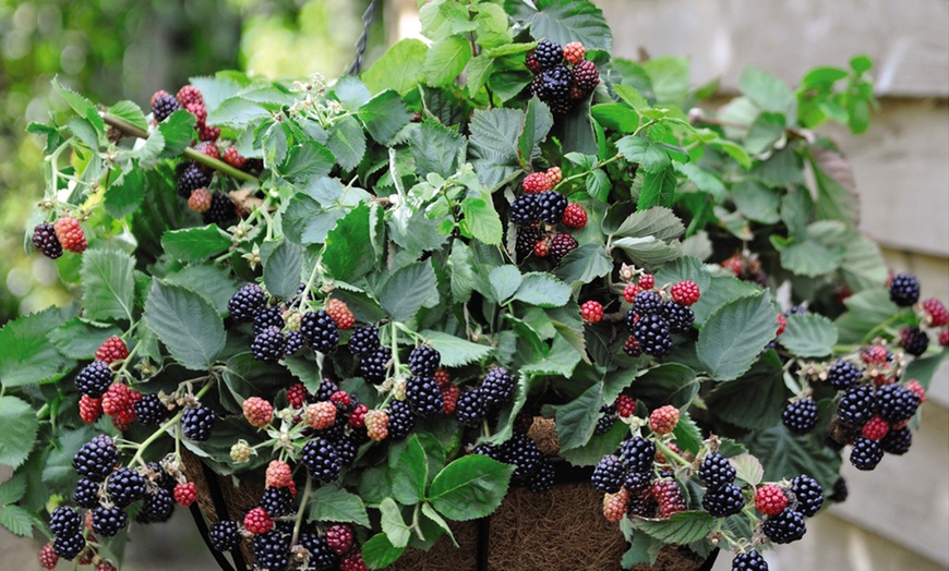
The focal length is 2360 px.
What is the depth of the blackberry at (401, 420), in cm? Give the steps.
Opposite edges: (400, 400), (400, 439)
Real span: about 2.4 cm
Apparent span = 439 - 400 = 39 px
Distance = focal length * real span / apparent span = 2360 * 2.4 / 39 = 145.2 cm
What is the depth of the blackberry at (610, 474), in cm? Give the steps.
Opposite edges: (609, 454), (609, 493)
Real span: about 2.4 cm
Apparent span = 493 - 454 = 39 px
Distance = focal length * real span / apparent span = 2360 * 2.4 / 39 = 145.2 cm
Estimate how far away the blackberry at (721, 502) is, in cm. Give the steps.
Opposite edges: (701, 502), (745, 502)
Real span: about 2.6 cm
Apparent span = 745 - 701 = 44 px
Distance = focal length * real span / apparent span = 2360 * 2.6 / 44 = 139.5 cm
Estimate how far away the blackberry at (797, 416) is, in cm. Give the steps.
Opposite edges: (800, 397), (800, 434)
Real span: about 2.4 cm
Apparent span = 434 - 397 = 37 px
Distance = focal length * real span / apparent span = 2360 * 2.4 / 37 = 153.1 cm
